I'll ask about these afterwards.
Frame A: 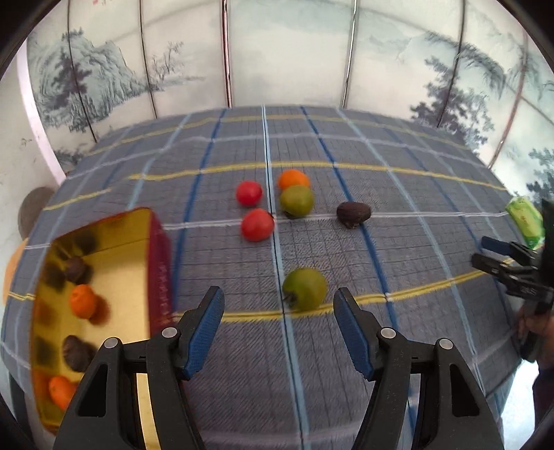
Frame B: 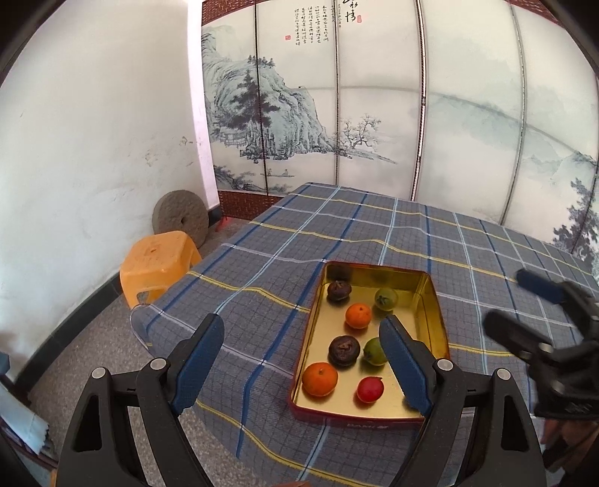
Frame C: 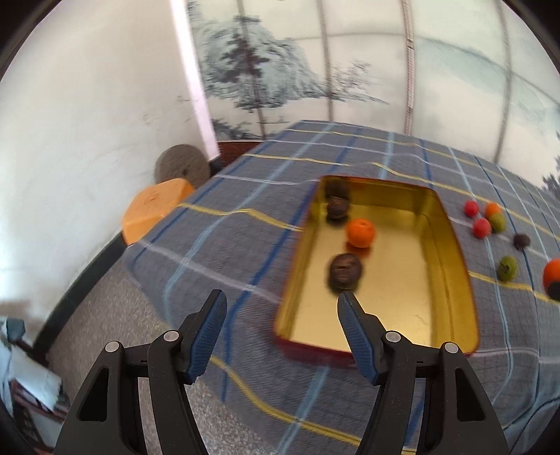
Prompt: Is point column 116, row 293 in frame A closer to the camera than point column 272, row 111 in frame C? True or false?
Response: true

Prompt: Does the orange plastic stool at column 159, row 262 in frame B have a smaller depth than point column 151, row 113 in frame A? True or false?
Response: true

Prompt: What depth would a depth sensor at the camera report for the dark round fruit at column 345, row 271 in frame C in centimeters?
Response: 20.5 centimeters

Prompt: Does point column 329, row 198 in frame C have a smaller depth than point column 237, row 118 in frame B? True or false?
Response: true

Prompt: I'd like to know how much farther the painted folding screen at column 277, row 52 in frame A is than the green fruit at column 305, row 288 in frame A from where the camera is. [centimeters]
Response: 43.9 centimeters

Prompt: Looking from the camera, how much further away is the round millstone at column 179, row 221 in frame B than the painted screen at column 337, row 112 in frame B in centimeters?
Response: 38.5 centimeters

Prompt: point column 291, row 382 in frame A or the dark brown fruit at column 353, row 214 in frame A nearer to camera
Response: point column 291, row 382 in frame A

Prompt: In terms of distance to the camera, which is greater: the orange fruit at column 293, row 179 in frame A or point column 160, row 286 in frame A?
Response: the orange fruit at column 293, row 179 in frame A

